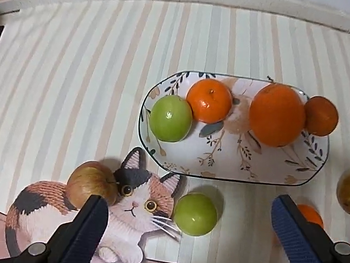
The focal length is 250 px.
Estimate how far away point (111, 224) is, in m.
0.314
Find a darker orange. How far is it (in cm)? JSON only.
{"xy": [322, 116], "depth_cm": 30.3}
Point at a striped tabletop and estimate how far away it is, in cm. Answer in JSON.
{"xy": [73, 81], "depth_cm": 40.5}
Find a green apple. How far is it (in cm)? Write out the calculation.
Pixel: (171, 119)
Edges: (171, 95), (171, 143)
Span in the image = 143 − 95 = 48 px
Actual span ≈ 6.1 cm
Depth = focal length × actual span / span in the image = 250 × 6.1 / 48 = 31.8 cm
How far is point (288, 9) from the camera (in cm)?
46.3
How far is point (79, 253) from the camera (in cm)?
7.7
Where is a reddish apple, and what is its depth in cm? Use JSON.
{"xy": [91, 184], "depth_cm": 27.5}
